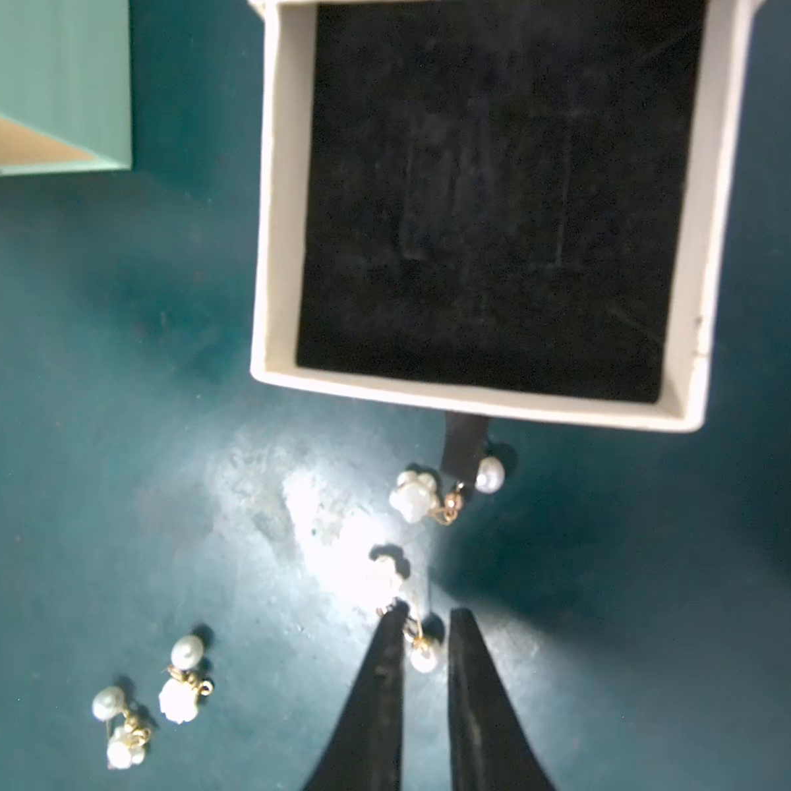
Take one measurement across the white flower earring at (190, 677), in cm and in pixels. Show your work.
Real span ≈ 2.6 cm
Edges: (178, 723), (201, 639)
Apparent span = √((201 - 178)² + (723 - 639)²) = 87 px
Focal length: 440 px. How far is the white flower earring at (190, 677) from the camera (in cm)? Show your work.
Distance from the camera = focal length × real span / apparent span = 440 × 2.6 / 87 = 13.1 cm
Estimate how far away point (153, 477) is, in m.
0.133
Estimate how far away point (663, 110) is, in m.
0.081
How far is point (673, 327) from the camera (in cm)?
8.1
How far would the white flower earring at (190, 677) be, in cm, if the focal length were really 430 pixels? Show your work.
Distance from the camera = focal length × real span / apparent span = 430 × 2.6 / 87 = 12.9 cm
